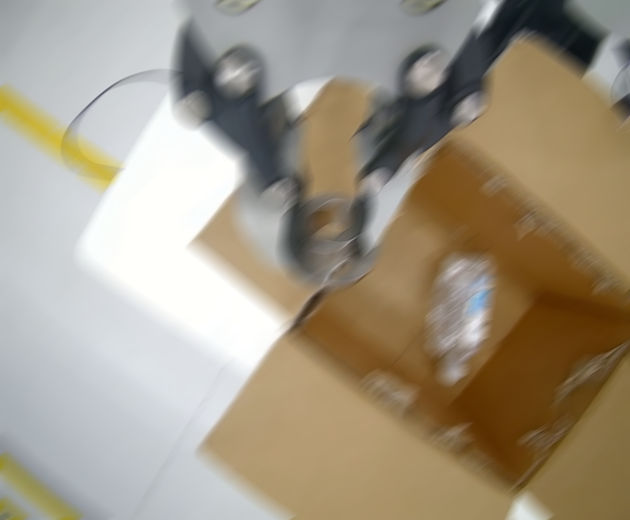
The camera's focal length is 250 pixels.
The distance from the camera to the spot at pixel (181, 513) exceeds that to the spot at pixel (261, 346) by 0.68 m.
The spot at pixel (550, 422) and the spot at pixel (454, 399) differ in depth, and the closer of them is the spot at pixel (550, 422).
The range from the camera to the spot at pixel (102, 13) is 0.94 m.
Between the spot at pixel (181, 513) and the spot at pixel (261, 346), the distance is 1.37 m.
